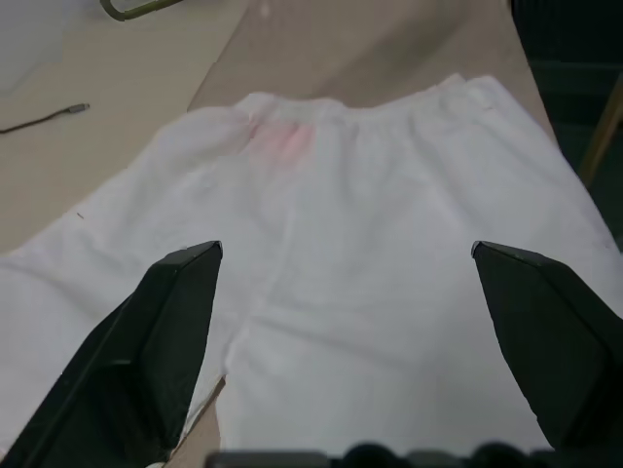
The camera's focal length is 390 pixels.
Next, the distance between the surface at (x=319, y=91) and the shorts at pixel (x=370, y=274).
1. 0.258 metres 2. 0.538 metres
1
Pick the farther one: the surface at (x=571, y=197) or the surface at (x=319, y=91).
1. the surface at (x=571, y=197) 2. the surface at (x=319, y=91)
2
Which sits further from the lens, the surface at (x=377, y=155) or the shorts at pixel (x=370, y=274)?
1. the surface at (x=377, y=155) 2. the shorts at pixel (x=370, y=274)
1
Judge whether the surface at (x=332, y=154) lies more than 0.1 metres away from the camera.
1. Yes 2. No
1
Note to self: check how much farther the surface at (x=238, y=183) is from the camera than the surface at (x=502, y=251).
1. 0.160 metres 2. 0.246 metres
2
